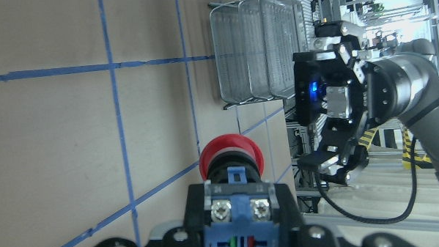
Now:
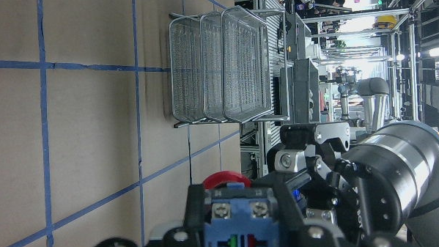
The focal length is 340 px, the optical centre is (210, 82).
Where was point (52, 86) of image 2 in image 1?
[120, 83]
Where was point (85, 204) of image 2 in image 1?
[158, 182]
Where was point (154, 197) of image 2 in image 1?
hidden
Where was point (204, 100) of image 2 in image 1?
[249, 80]
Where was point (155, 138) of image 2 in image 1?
[208, 120]
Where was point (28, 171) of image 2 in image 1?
[111, 157]
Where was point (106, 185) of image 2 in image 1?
[173, 165]
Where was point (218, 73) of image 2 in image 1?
[260, 55]
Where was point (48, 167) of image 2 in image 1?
[126, 152]
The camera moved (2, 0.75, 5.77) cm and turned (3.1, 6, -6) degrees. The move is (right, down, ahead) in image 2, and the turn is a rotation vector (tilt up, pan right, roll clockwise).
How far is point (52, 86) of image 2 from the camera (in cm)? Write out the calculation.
Same point in image 1: (120, 83)
Lens distortion: small
Without the rotation = (120, 83) rotated by (-3.1, -6, 6) degrees = (80, 90)
Shift in x = 80 - 52 = 28 px
Pixels from centre = 80 - 210 = -130 px
Depth = (focal length * move right - pixels from centre * move ahead) / shift = (340 * 2 - (-130) * 5.77) / 28 = (680 - (-750.1)) / 28 = 1430.1 / 28 = 51.1 cm
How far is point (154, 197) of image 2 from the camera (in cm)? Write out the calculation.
Same point in image 1: hidden, so can't triangulate
Depth ~ 76.3 cm
